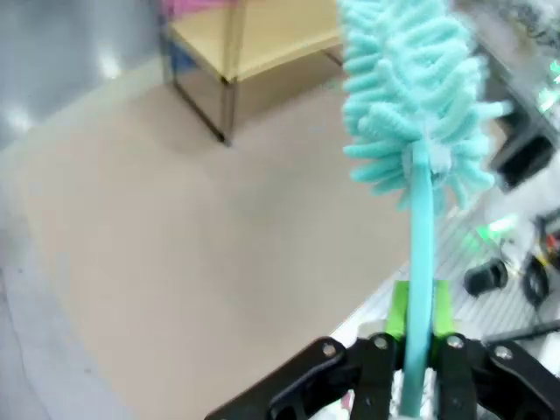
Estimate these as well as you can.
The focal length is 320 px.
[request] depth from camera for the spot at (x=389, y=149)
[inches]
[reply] 6.0 in
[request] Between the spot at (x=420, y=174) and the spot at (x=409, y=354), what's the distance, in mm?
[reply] 79 mm
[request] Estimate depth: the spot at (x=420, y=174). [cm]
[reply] 13.4 cm
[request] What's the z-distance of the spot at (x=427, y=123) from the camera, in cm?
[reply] 14.3 cm
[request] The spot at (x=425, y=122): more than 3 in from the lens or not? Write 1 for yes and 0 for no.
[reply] 1
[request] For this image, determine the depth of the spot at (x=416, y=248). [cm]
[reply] 12.6 cm
